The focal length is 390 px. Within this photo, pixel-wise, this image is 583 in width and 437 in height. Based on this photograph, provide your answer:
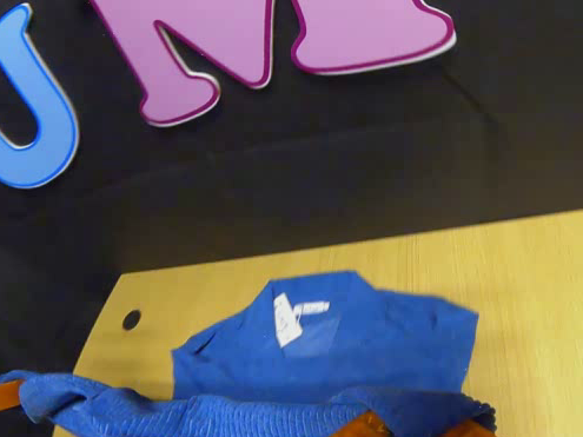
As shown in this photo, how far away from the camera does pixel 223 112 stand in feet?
1.373

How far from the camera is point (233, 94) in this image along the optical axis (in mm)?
395

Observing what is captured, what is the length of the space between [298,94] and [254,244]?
330mm

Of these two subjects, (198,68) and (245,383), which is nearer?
(198,68)

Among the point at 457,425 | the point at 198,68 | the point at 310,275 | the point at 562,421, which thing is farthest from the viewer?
the point at 310,275

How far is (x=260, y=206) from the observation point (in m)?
0.554

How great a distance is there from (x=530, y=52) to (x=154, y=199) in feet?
1.809

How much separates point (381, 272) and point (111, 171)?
0.445 meters

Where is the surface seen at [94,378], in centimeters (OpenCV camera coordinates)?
(-41.7, 33.7, 62.0)

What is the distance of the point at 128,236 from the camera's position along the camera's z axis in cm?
68.4

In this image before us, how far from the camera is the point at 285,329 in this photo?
50.4 cm

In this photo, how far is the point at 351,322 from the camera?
461 mm

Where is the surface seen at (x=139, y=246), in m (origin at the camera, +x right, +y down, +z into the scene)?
(-0.307, 0.057, 0.711)

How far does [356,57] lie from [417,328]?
1.129 ft

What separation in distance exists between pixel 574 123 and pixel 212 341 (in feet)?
1.960

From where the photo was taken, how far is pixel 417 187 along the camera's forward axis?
0.470 m

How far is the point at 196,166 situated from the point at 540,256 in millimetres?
484

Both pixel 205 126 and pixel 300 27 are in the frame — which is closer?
pixel 300 27

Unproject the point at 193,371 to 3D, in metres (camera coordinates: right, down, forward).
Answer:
(-0.157, 0.248, 0.507)

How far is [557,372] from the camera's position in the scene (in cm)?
28.9

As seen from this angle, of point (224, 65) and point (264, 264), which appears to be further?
point (264, 264)

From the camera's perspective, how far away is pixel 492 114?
351 millimetres

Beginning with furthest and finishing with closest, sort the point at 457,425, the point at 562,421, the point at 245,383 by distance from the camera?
1. the point at 245,383
2. the point at 562,421
3. the point at 457,425
